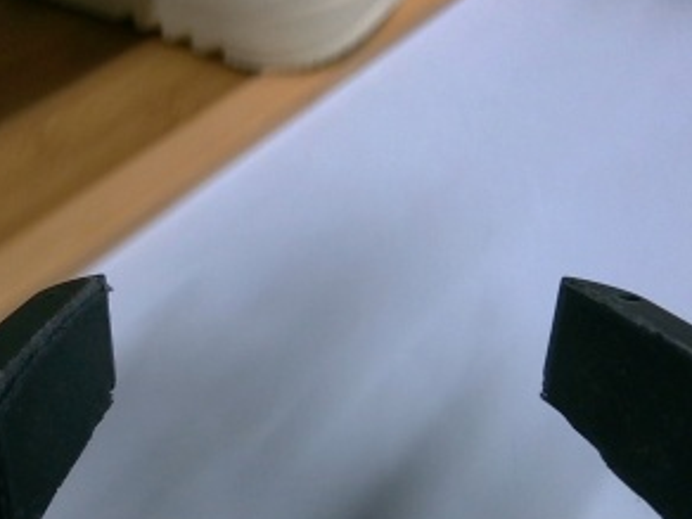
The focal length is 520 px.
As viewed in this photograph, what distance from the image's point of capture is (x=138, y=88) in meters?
0.20

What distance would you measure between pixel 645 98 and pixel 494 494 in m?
0.17

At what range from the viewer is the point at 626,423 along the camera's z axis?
0.08 metres

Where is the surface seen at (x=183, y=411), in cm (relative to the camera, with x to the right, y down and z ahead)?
(-4.6, 4.3, 14.2)

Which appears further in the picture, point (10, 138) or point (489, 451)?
point (10, 138)

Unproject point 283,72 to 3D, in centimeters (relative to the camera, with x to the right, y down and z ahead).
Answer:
(-2.6, -7.5, 20.4)

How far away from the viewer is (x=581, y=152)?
0.20 metres

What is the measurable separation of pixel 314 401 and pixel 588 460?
0.246ft

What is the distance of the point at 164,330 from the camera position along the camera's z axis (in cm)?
15.4

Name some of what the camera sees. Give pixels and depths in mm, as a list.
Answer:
- cream shoe (280, 17): 190 mm

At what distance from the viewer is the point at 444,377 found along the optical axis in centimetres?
15.4

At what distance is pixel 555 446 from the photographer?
0.15m

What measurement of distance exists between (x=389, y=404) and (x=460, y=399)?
2.0 centimetres

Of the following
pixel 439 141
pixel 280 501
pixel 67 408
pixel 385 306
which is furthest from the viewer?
pixel 439 141

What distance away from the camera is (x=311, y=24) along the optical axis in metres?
0.19

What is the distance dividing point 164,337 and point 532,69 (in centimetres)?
18.4

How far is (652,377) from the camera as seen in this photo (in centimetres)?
7.8

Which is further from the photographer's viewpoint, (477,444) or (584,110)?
(584,110)
